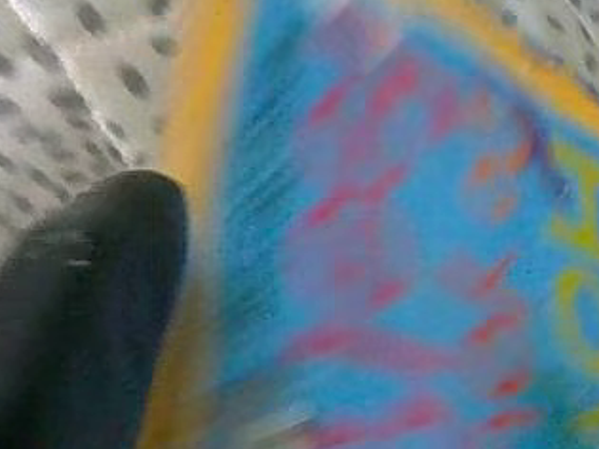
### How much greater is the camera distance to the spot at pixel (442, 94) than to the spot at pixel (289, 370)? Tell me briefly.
The spot at pixel (442, 94) is 5.8 cm farther back.

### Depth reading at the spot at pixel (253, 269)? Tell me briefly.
Roughly 13.9 cm.

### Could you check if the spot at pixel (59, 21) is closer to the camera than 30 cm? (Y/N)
Y

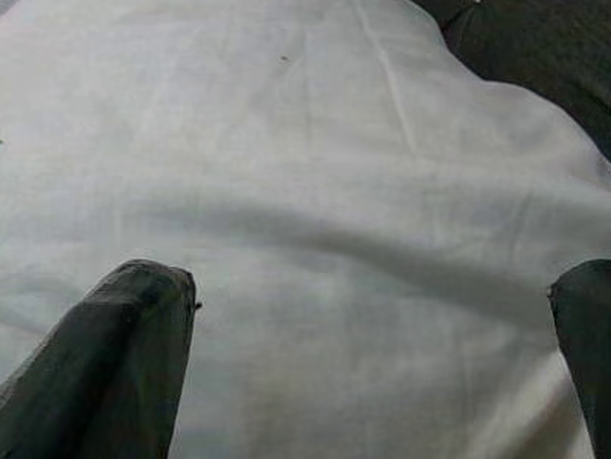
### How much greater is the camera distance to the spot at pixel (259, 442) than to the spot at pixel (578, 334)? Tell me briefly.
The spot at pixel (259, 442) is 8.6 cm farther back.

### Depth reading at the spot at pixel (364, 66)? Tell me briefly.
Roughly 25.8 cm.

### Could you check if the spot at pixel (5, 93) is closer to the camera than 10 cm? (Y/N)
N

